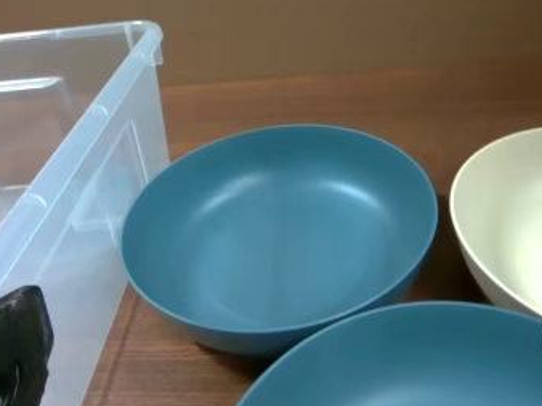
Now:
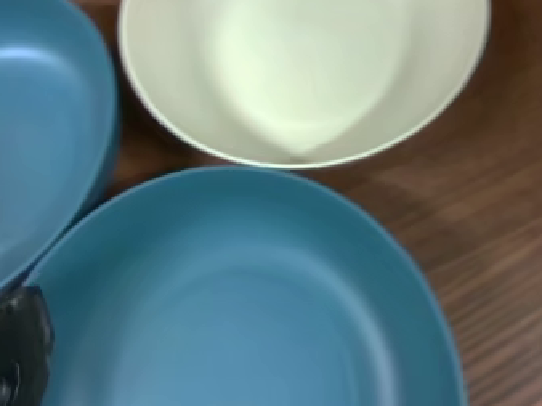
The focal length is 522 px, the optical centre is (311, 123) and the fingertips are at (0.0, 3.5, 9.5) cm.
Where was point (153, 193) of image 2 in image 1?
[430, 312]
